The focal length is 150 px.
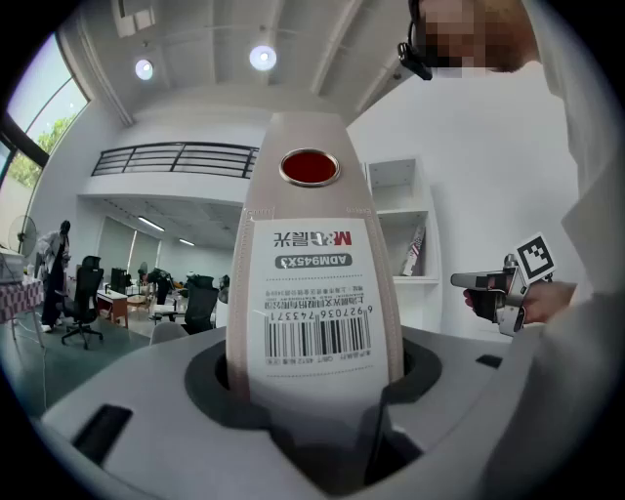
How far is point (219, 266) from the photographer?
538.1cm

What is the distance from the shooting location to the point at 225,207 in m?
2.45

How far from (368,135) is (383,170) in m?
0.68

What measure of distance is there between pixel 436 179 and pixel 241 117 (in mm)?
4171

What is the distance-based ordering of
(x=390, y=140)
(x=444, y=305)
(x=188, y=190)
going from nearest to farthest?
(x=444, y=305) < (x=390, y=140) < (x=188, y=190)

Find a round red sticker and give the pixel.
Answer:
(310,169)

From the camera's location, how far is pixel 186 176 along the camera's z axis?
6.588ft

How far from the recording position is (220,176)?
7.163ft

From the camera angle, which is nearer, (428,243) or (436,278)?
(436,278)

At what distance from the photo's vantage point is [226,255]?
5.51m

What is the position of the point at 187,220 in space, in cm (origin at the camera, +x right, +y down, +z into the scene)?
(-326.3, -70.9, 309.7)

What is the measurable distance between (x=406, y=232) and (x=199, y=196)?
2.88 m

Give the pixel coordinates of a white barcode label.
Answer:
[311, 298]

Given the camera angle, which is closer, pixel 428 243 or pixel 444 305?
pixel 444 305

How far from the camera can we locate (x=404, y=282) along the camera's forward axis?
21.61 inches

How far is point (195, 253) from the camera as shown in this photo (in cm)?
510.3

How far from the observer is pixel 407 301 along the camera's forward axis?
77.2 centimetres

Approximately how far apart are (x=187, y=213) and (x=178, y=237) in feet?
10.49

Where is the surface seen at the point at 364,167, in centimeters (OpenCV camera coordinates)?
(27.6, -43.8, 72.2)
